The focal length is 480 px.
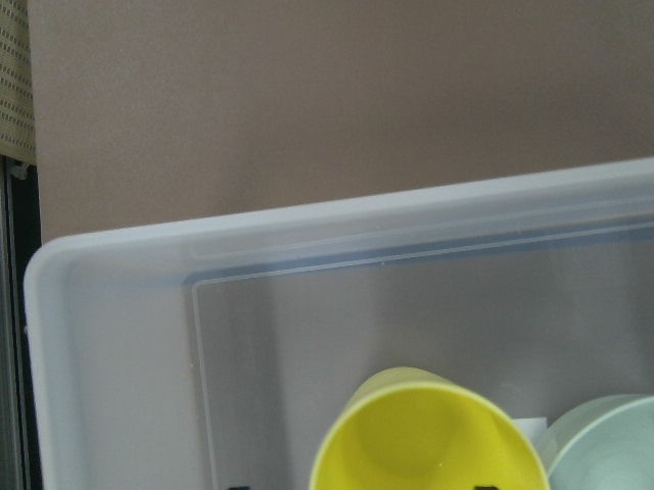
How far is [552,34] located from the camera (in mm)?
244

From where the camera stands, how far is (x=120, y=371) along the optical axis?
24.6cm

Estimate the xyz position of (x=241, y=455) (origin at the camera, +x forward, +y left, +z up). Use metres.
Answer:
(0.240, 0.043, -0.105)

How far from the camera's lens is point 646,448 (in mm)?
226

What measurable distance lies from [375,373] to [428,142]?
0.120 m

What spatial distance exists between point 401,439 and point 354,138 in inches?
6.03

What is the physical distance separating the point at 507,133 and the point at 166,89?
0.592ft

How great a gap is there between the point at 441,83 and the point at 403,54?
2.5 centimetres

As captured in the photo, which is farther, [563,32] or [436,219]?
[563,32]

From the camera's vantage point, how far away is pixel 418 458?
23.1 cm

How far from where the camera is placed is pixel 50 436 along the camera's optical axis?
0.511 feet

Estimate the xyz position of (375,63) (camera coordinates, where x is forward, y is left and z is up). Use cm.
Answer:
(24.9, -2.5, 9.7)

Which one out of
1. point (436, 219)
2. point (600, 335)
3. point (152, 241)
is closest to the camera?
point (152, 241)

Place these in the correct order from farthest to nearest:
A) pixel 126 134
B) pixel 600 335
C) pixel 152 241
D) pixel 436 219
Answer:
pixel 126 134 → pixel 600 335 → pixel 436 219 → pixel 152 241

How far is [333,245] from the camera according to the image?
0.243 metres

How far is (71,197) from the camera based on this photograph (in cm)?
25.4

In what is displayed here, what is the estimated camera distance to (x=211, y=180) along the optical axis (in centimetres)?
25.0

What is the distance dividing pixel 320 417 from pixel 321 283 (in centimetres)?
6.7

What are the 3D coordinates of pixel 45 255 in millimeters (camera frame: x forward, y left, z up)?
(146, 87, -2)

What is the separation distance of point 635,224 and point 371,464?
17.6cm

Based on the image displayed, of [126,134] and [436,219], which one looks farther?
[126,134]

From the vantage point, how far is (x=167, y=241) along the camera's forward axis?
6.42 inches
